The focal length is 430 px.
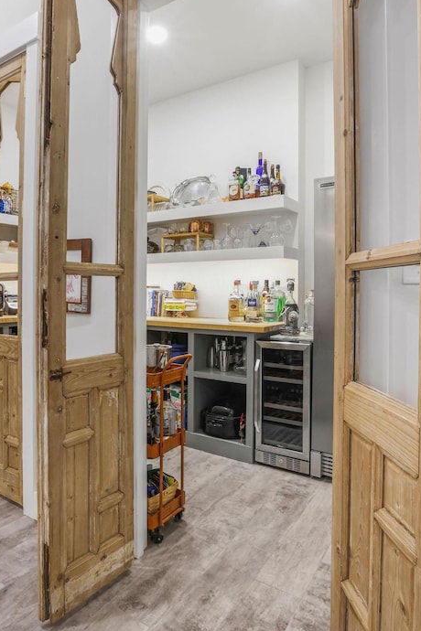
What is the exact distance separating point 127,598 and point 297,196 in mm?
3053

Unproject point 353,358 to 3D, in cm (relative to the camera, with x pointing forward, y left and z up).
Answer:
(124, -40, -12)

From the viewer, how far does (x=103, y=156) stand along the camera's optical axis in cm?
185

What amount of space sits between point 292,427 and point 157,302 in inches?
70.5

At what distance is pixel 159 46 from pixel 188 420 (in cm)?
305

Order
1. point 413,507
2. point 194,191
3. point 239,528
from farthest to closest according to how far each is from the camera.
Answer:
point 194,191
point 239,528
point 413,507

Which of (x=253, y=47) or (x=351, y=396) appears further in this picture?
(x=253, y=47)

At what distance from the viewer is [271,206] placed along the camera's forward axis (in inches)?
135

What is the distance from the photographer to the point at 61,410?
159 cm

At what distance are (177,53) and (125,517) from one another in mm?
3495

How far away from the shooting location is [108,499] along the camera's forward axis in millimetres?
1828

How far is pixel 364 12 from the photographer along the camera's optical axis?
3.81 ft

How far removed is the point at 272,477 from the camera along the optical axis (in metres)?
2.89

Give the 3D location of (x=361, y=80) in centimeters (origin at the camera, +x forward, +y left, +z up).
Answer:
(118, -43, 67)

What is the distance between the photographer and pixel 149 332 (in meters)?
3.79

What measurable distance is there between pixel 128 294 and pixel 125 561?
3.76 ft

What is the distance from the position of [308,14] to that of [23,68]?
2060 millimetres

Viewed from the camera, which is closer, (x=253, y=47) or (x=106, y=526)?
(x=106, y=526)

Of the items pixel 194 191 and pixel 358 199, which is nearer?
pixel 358 199

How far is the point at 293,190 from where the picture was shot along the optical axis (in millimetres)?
3660

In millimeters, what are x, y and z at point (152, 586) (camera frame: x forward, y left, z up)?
(1827, 238, -1091)

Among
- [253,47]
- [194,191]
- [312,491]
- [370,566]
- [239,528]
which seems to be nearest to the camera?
[370,566]

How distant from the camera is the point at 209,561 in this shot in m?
2.00
